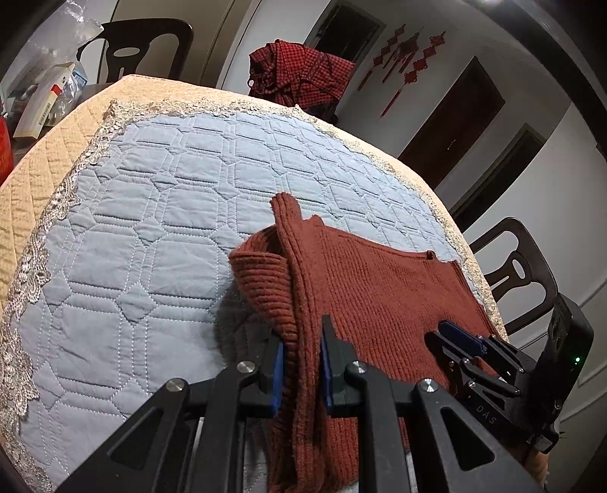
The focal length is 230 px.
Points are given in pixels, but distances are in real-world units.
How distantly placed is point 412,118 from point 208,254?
103.45 inches

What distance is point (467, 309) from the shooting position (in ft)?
0.811

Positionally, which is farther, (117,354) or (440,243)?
(440,243)

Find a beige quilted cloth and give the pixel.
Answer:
[34, 178]

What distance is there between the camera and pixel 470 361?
0.143m

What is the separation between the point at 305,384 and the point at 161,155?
24.4 centimetres

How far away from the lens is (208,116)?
0.289m

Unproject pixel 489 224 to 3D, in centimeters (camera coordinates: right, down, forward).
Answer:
(124.7, -24.1, 114.5)

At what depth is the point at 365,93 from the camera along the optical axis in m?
2.438

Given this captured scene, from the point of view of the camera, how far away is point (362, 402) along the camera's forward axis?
0.064 meters

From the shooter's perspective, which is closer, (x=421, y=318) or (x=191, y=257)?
(x=191, y=257)

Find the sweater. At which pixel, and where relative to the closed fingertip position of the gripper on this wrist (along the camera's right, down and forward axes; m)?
(379,288), offset (0.071, -0.010, 0.068)

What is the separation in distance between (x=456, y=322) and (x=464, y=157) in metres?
3.095

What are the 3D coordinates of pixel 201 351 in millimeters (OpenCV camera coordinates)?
(-57, 52, 119)

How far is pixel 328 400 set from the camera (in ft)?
0.226

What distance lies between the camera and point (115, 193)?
14.6 cm

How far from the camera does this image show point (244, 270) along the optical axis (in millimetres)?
111

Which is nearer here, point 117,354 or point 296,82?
point 117,354

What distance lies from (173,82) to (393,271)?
22.63 inches
